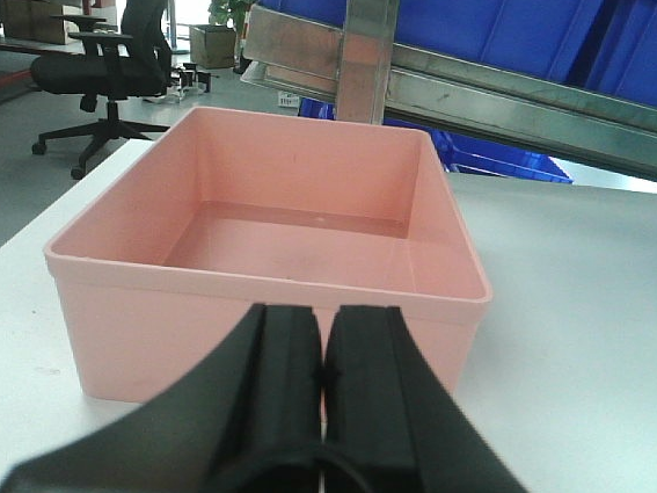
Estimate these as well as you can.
The depth of the surface at x=644, y=444 is 359mm.
The surface at x=248, y=389 and the surface at x=576, y=224 are 619mm apart.
A string stretched from the surface at x=241, y=426 to the surface at x=644, y=444 would measure 360mm.
The distance from the camera to the surface at x=241, y=426 comes out to 78mm.
The depth of the surface at x=248, y=389 is 86mm.
